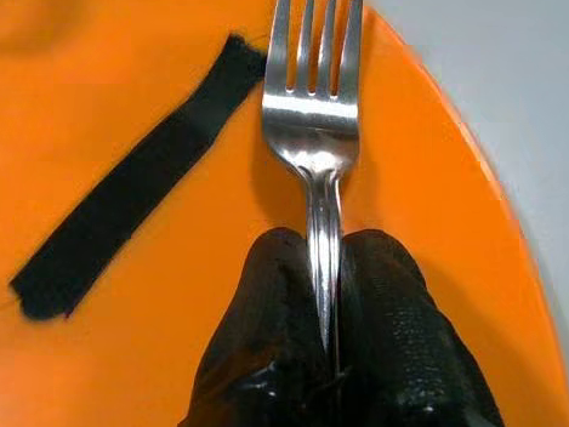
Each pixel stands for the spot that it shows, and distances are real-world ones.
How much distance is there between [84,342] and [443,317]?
8.8 cm

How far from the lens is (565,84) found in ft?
0.411

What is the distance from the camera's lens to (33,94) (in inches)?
5.29

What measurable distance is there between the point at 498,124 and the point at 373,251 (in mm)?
59

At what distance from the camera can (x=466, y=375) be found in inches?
2.40

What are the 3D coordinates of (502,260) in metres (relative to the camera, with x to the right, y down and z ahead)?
(0.046, 0.010, 0.103)

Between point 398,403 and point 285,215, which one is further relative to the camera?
point 285,215

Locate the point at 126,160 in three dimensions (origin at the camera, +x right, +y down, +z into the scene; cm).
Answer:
(-4.1, -1.4, 12.9)

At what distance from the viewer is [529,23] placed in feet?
0.436

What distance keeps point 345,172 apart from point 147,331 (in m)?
0.061

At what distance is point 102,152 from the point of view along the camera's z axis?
13.0cm

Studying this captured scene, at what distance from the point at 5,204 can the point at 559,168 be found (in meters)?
0.138

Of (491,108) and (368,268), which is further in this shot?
(491,108)

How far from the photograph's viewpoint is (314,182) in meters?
0.109

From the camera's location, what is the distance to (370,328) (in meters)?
0.068

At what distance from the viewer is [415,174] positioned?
11.6 cm

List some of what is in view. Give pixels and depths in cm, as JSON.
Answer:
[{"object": "black strip", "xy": [134, 201], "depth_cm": 12.7}, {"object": "fork", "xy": [317, 110], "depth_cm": 11.6}]

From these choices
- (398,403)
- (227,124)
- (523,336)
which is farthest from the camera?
(227,124)
